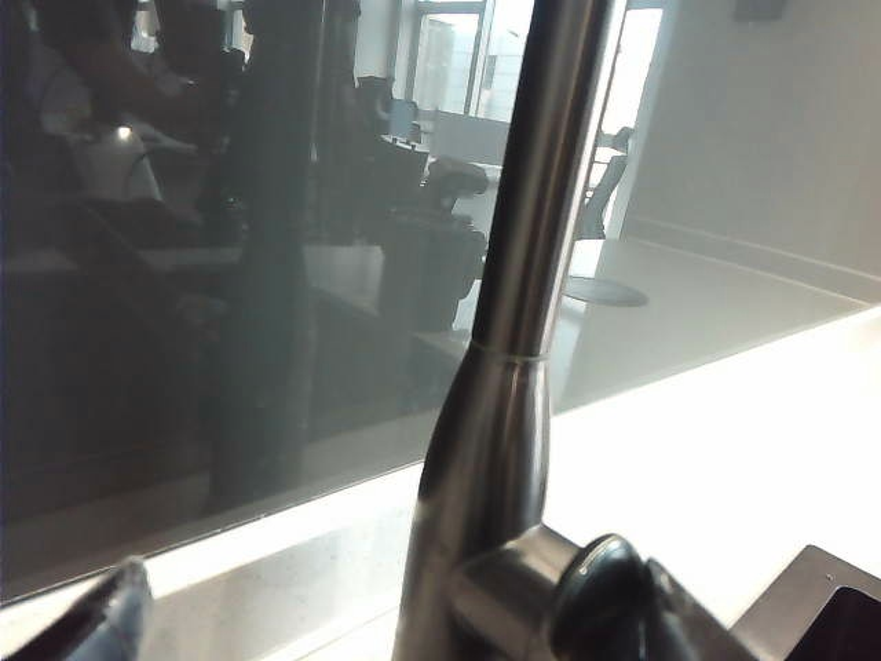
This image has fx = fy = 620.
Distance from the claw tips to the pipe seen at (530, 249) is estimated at 10 centimetres.
